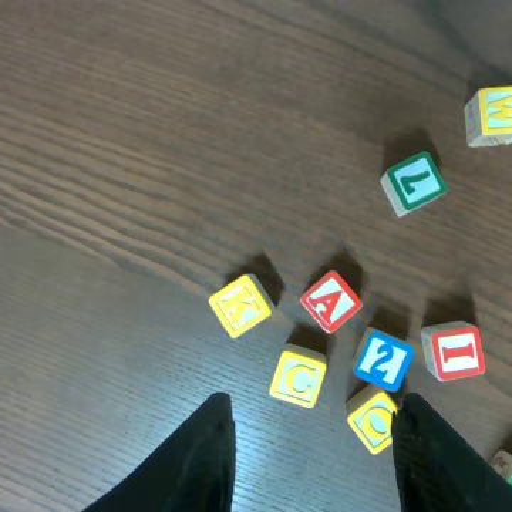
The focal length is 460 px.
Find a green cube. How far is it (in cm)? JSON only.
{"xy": [413, 184], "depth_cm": 29.2}
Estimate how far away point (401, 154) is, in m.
0.323
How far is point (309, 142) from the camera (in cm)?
32.5
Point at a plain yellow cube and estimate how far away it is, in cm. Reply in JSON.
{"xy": [371, 407], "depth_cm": 28.8}
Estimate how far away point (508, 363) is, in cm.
31.7
